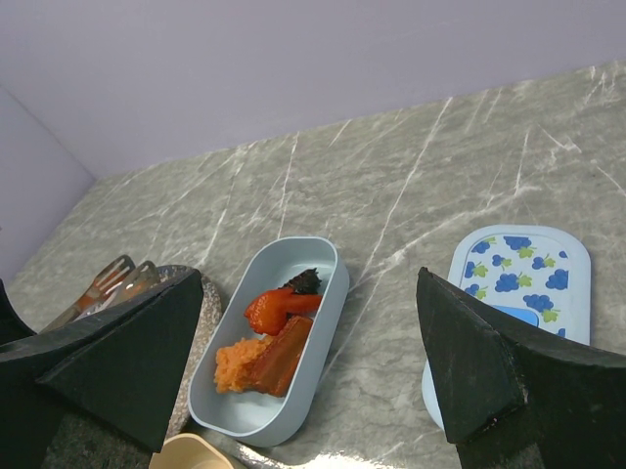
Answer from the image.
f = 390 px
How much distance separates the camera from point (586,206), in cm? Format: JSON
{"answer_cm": 33.4}

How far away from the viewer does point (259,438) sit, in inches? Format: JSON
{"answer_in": 11.2}

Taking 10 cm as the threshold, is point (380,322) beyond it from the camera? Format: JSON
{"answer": true}

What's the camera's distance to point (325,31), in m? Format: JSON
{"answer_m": 0.510}

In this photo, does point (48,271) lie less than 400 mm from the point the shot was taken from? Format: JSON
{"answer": false}

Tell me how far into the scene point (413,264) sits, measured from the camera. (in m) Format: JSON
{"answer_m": 0.368}

